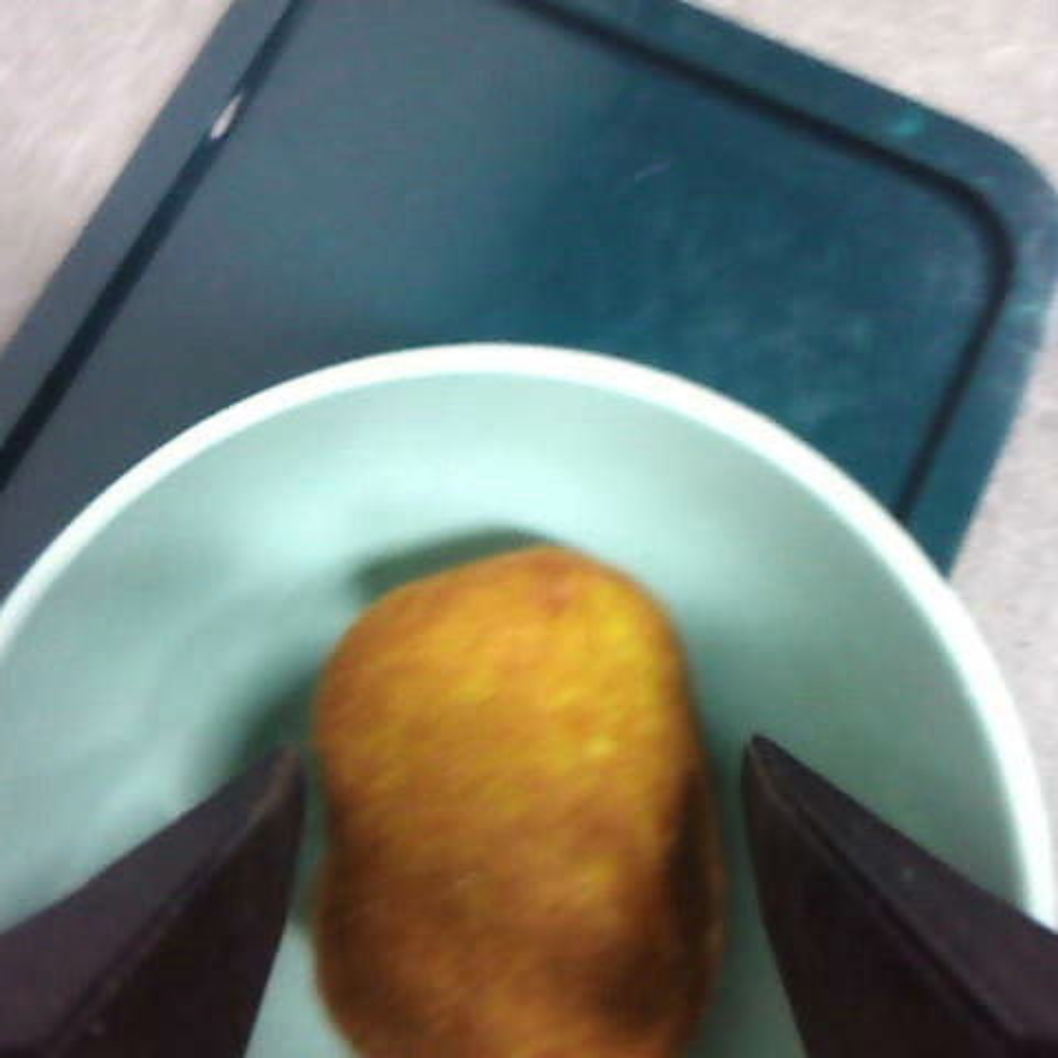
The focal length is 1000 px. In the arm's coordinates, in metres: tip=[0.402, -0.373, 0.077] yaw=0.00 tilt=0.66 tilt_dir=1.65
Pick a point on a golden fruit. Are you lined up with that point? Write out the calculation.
Golden fruit: at (516, 805)
Going straight down, the gripper lands at: (536, 771)
Gap right in the picture ≈ -0.002 m
Gap up in the picture ≈ -0.005 m
Picture right, in the arm's axes = (cos(yaw), sin(yaw)) = (cos(0.00), sin(0.00)) = (1.000, 0.000)
Picture up, in the arm's axes = (-sin(yaw), cos(yaw)) = (0.000, 1.000)
Move = gap right * picture right + gap up * picture up = -0.002 * (1.000, 0.000) + (-0.005) * (0.000, 1.000) = (-0.002, -0.005) m
New position = tip + move = (0.402, -0.373) + (-0.002, -0.005) = (0.400, -0.378) m
Distance to move = sqrt((-0.002)^2 + (-0.005)^2) = 0.005 m
Lined up (within 0.02 m)? 0.005 < 0.02, so yes
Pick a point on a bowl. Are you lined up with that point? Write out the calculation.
Bowl: at (162, 640)
Going straight down, the gripper lands at: (536, 771)
Gap right in the picture ≈ -0.051 m
Gap up in the picture ≈ 0.018 m
Picture right, in the arm's axes = (cos(yaw), sin(yaw)) = (cos(0.00), sin(0.00)) = (1.000, 0.000)
Picture up, in the arm's axes = (-sin(yaw), cos(yaw)) = (0.000, 1.000)
Move = gap right * picture right + gap up * picture up = -0.051 * (1.000, 0.000) + 0.018 * (0.000, 1.000) = (-0.051, 0.018) m
New position = tip + move = (0.402, -0.373) + (-0.051, 0.018) = (0.351, -0.355) m
Distance to move = sqrt((-0.051)^2 + 0.018^2) = 0.054 m
Lined up (within 0.02 m)? 0.054 >= 0.02, so no
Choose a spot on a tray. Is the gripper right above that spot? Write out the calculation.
Tray: at (534, 199)
Going straight down, the gripper lands at: (536, 771)
Gap right in the picture ≈ -0.002 m
Gap up in the picture ≈ 0.108 m
Picture right, in the arm's axes = (cos(yaw), sin(yaw)) = (cos(0.00), sin(0.00)) = (1.000, 0.000)
Picture up, in the arm's axes = (-sin(yaw), cos(yaw)) = (0.000, 1.000)
Move = gap right * picture right + gap up * picture up = -0.002 * (1.000, 0.000) + 0.108 * (0.000, 1.000) = (-0.002, 0.108) m
New position = tip + move = (0.402, -0.373) + (-0.002, 0.108) = (0.400, -0.265) m
Distance to move = sqrt((-0.002)^2 + 0.108^2) = 0.108 m
Lined up (within 0.02 m)? 0.108 >= 0.02, so no
